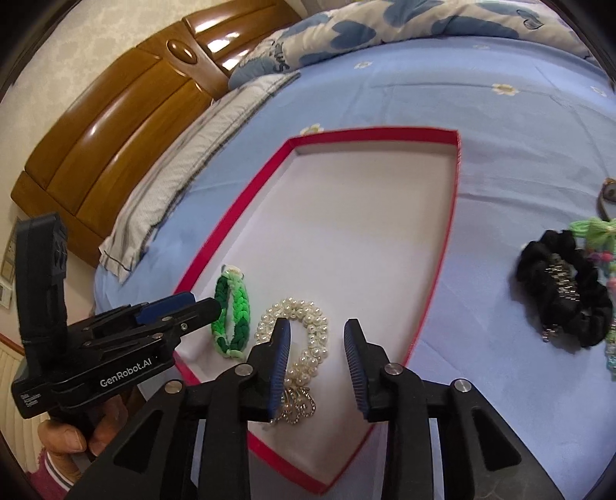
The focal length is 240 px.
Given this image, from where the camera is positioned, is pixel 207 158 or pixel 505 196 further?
pixel 207 158

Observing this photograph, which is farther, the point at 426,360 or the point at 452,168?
the point at 452,168

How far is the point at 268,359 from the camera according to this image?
0.289ft

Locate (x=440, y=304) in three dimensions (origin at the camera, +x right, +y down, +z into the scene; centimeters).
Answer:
(7.7, 2.5, 12.8)

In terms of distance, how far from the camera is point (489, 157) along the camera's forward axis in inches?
6.25

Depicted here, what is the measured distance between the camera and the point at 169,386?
6.4 cm

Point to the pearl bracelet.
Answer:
[298,331]

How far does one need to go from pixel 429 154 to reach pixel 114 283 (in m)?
0.618

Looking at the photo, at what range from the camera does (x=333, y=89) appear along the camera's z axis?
381 mm

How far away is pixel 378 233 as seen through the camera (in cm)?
17.6

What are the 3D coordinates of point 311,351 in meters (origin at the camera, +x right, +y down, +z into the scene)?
(-0.001, 0.056, 0.143)

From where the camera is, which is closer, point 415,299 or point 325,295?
point 415,299

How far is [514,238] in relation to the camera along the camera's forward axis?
12.0cm

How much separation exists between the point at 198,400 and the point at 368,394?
0.195 feet

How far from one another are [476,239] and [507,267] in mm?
31

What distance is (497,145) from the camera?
15.8 centimetres

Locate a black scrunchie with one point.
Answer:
[566,292]

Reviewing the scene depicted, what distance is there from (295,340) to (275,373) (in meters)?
0.076

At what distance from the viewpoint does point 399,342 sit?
127 mm
